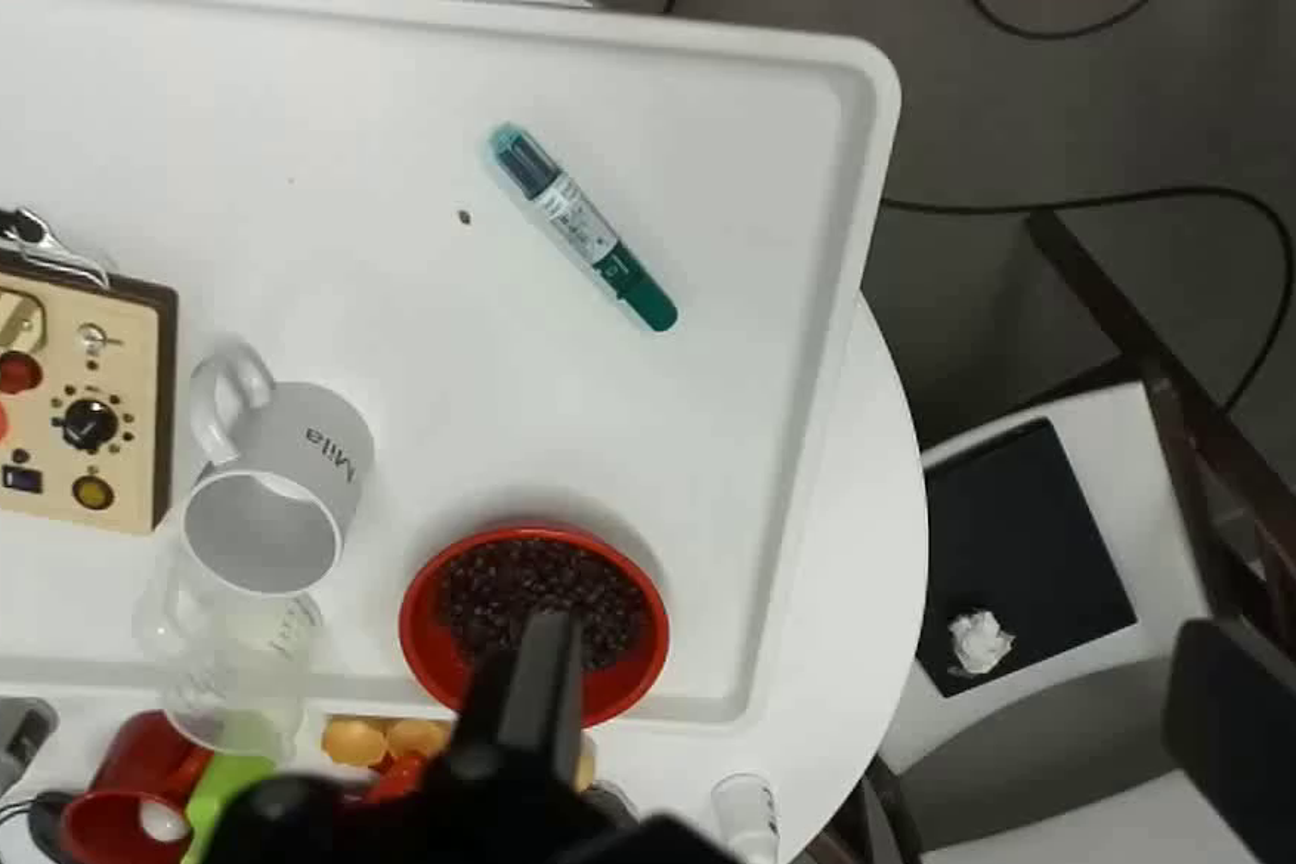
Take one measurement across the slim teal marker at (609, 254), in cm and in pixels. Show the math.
Real size: about 13.2 cm
Endpoints: (498, 130), (672, 325)
Size in the image = sqrt((672 - 498)^2 + (325 - 130)^2) = 261 px
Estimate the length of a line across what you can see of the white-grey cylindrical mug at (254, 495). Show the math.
Real size: about 11.7 cm
Endpoints: (224, 581), (294, 383)
Size in the image = sqrt((294 - 224)^2 + (581 - 383)^2) = 210 px
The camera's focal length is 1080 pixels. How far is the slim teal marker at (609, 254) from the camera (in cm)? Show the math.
Distance from the camera = focal length * real size / size in the image = 1080 * 13.2 / 261 = 54.6 cm
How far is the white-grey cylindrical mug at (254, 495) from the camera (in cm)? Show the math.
Distance from the camera = focal length * real size / size in the image = 1080 * 11.7 / 210 = 60.2 cm
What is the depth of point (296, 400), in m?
0.603
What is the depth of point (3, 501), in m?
0.614
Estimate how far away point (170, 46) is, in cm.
51.3
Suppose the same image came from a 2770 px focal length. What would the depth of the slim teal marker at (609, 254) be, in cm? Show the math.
Distance from the camera = focal length * real size / size in the image = 2770 * 13.2 / 261 = 140.1 cm
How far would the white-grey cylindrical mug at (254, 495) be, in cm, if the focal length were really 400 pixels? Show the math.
Distance from the camera = focal length * real size / size in the image = 400 * 11.7 / 210 = 22.3 cm
